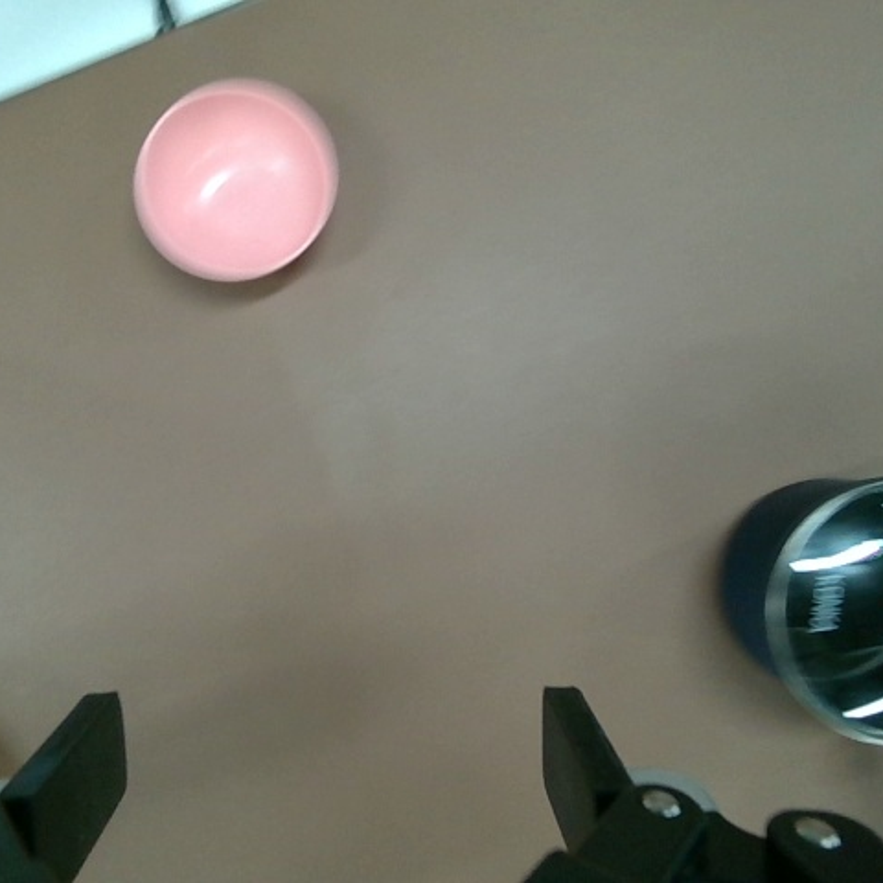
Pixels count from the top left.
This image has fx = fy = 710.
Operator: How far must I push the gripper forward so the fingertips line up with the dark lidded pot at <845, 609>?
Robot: About 10.4 in.
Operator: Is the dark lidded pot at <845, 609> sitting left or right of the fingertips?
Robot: Right.
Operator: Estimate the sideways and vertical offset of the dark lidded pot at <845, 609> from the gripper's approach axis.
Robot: 11.9 in to the right and 2.9 in down.
